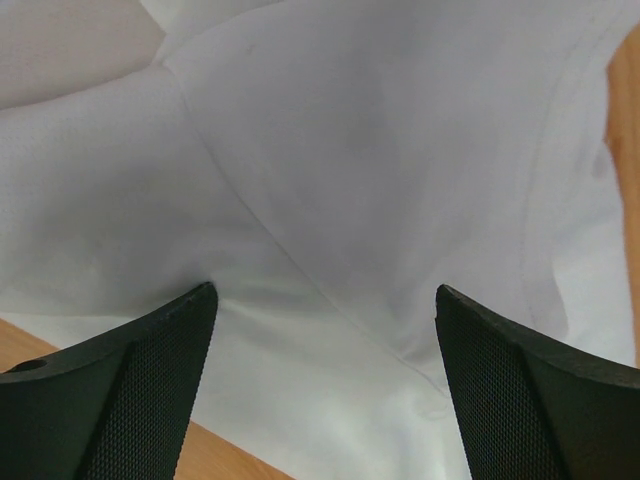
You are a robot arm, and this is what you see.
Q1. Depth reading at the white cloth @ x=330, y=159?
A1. Its depth is about 0.141 m.

